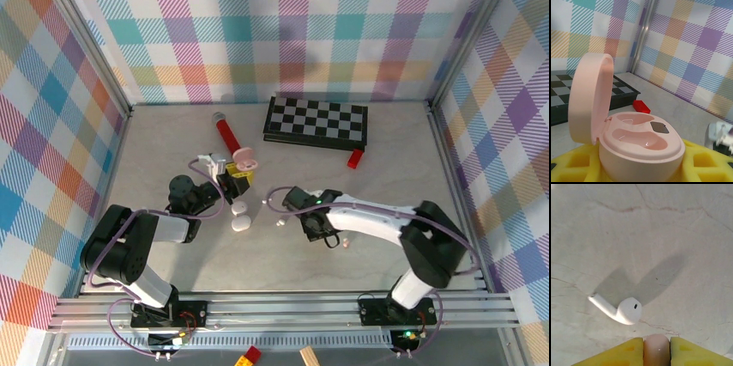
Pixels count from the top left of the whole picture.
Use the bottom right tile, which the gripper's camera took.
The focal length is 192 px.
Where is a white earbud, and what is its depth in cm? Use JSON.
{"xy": [619, 309], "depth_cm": 11.4}
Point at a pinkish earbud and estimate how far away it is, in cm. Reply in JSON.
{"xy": [656, 354], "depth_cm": 8.2}
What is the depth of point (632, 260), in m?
0.119
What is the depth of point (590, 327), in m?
0.122
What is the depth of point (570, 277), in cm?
11.4
